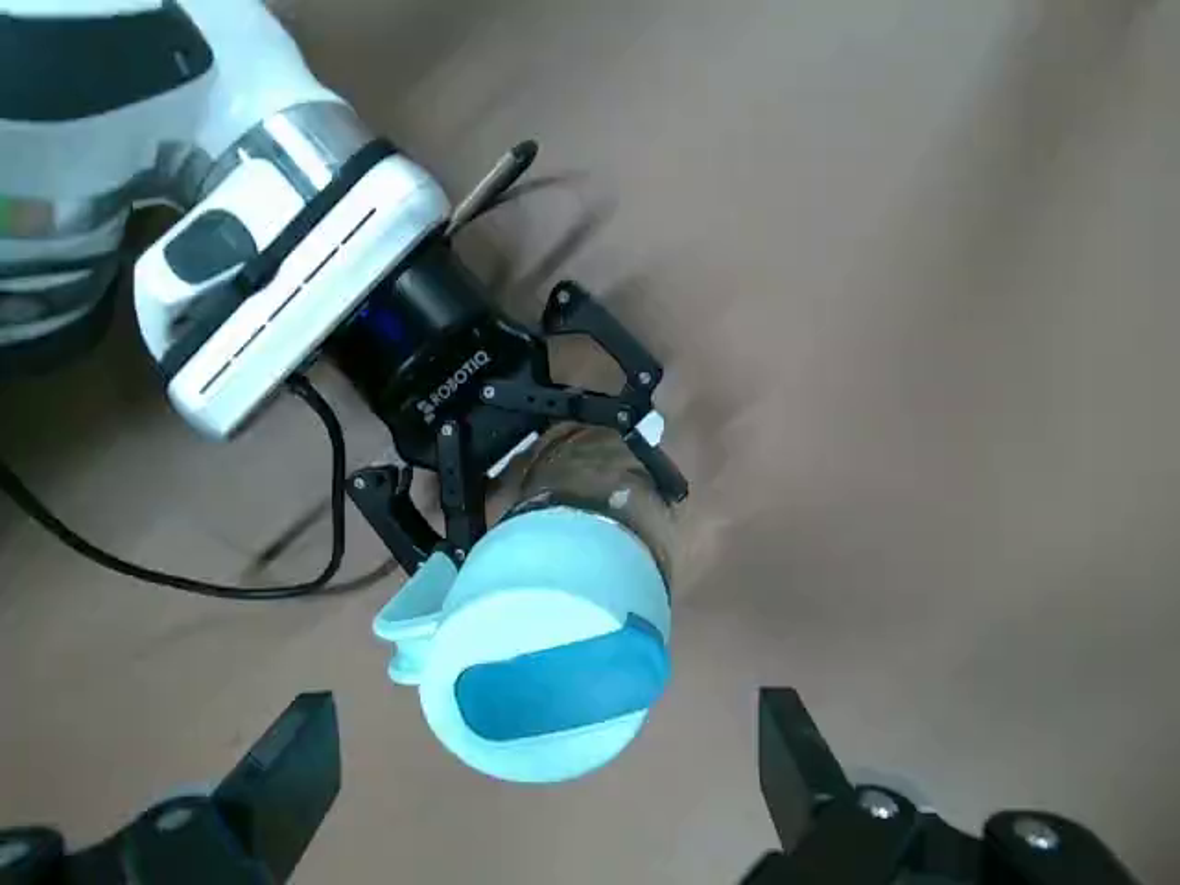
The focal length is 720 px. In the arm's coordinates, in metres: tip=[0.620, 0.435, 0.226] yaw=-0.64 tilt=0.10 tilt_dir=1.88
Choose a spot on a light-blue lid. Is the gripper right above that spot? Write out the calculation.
Light-blue lid: pixel (544, 646)
Where the gripper would land: (565, 661)
Offset right in the picture: about -0.005 m
Offset up in the picture: about 0.004 m
Picture right, in the arm's axes = (cos(yaw), sin(yaw)) = (cos(-0.64), sin(-0.64)) = (0.802, -0.597)
Picture up, in the arm's axes = (-sin(yaw), cos(yaw)) = (0.597, 0.802)
Move = offset right * picture right + offset up * picture up = -0.005 * (0.802, -0.597) + 0.004 * (0.597, 0.802) = (-0.002, 0.006) m
Target = tip + move = (0.620, 0.435) + (-0.002, 0.006) = (0.618, 0.441) m
Length of the move = sqrt((-0.002)^2 + 0.006^2) = 0.006 m
Lined up (within 0.02 m)? 0.006 < 0.02, so yes
